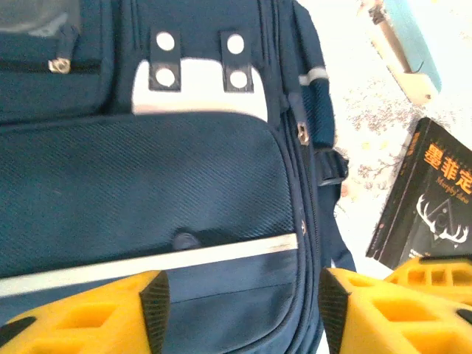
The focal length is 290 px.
Of the book and the bag @ (209, 169), the object with the smaller distance to the gripper's fingertips is the bag.
Horizontal move in the image needed to bring the buckle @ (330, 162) to the bag @ (209, 169): left.
